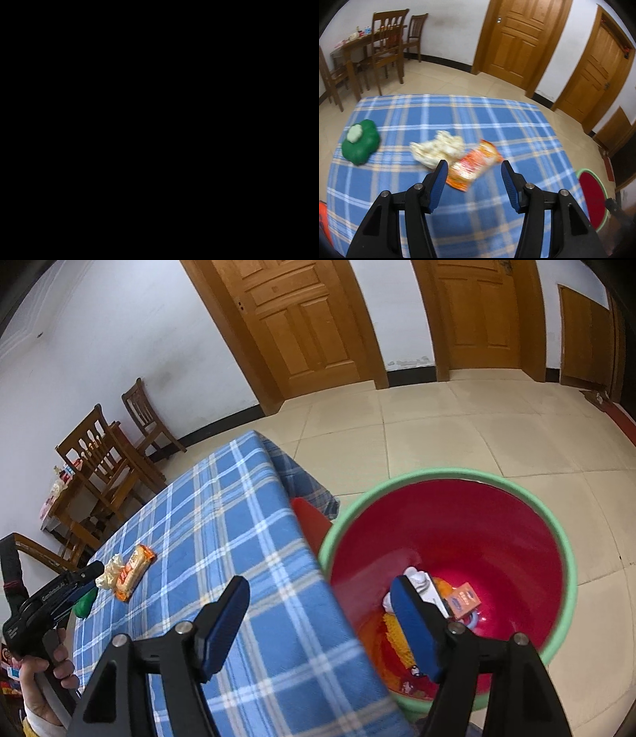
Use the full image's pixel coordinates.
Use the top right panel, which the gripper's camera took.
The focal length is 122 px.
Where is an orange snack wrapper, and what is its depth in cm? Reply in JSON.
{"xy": [474, 163], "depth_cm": 17.4}
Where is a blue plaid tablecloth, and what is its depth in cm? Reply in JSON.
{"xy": [497, 127], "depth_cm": 26.4}
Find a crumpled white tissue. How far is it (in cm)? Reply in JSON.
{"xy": [438, 149], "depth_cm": 15.3}
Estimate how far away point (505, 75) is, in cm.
174.7
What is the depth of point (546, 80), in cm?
136.5
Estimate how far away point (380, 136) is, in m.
0.182
